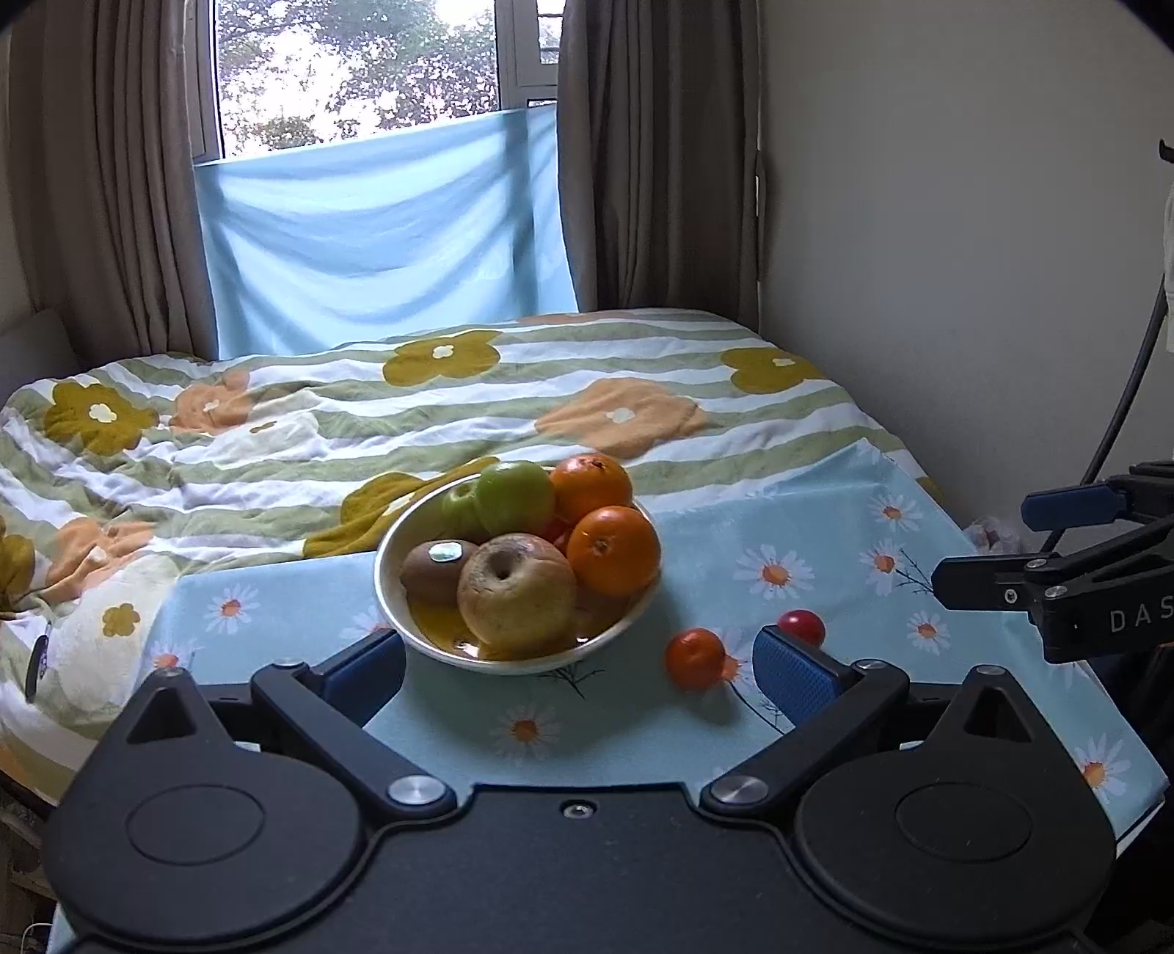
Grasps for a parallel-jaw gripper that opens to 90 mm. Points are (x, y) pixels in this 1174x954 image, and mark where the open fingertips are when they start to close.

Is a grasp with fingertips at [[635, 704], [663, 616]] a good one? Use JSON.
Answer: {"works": false, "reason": "slips"}

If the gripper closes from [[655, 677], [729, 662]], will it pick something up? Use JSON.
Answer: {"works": true}

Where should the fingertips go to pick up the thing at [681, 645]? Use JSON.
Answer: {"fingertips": [[646, 660], [738, 677]]}

